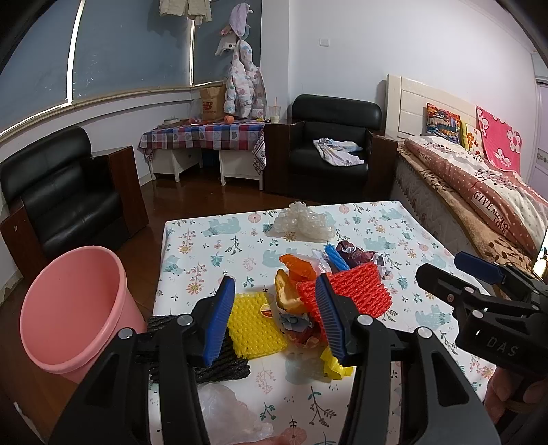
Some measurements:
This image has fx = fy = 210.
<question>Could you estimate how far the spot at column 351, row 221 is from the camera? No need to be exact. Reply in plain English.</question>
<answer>In this image, the depth of the spot at column 351, row 221 is roughly 16 inches.</answer>
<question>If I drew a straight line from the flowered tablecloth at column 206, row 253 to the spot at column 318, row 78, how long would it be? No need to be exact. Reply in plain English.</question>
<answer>The distance separating the flowered tablecloth at column 206, row 253 and the spot at column 318, row 78 is roughly 79 inches.</answer>
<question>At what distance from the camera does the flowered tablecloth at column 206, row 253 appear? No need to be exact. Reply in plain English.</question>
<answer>From the viewpoint of this photo, the flowered tablecloth at column 206, row 253 is 12 inches away.</answer>
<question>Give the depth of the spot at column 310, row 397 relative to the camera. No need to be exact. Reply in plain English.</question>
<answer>As far as I can tell, the spot at column 310, row 397 is 6 inches from the camera.</answer>
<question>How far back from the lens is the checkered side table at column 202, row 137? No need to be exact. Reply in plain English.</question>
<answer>The distance between the lens and the checkered side table at column 202, row 137 is 60 inches.</answer>
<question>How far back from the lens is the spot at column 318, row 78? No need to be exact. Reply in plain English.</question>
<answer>The range from the camera to the spot at column 318, row 78 is 64 inches.</answer>
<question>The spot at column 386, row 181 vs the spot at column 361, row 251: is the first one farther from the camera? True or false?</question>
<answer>true</answer>
